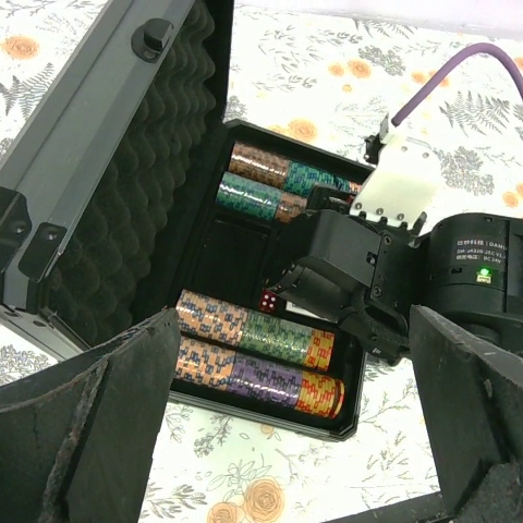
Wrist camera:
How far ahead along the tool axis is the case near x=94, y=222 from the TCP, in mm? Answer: Approximately 102 mm
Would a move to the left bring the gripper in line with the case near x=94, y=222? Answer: Yes
